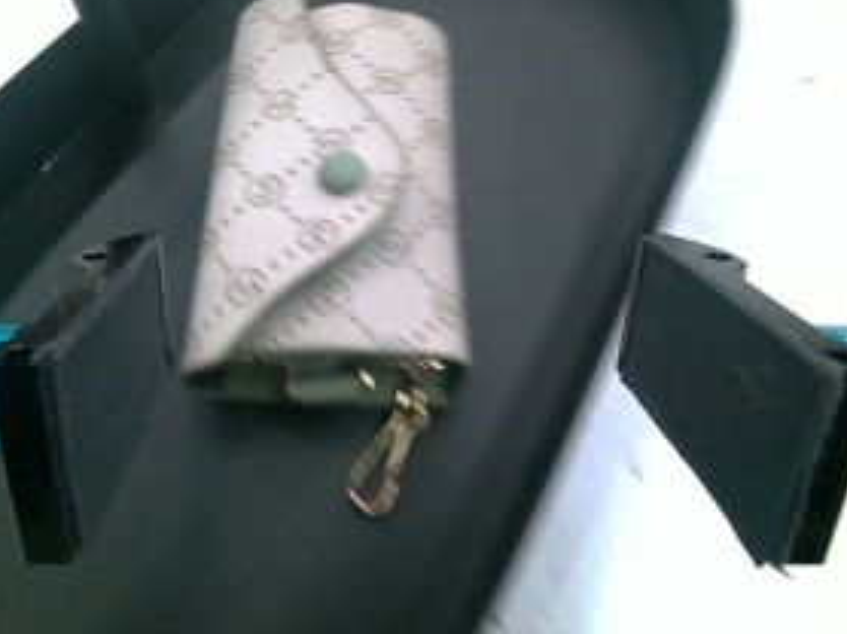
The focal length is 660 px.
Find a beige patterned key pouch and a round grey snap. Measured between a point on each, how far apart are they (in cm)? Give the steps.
Beige patterned key pouch: pixel (327, 324), depth ≈ 13.3 cm
Round grey snap: pixel (339, 169), depth ≈ 14.0 cm
Offset across the image ≈ 3.2 cm
Depth offset = 14.0 − 13.3 = 0.7 cm
Straight-line distance = √(offset across the image² + depth offset²) = √(3.2² + 0.7²) = 3.3 cm
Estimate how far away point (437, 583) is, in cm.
13.7
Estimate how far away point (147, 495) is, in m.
0.14
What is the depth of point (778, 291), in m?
0.17
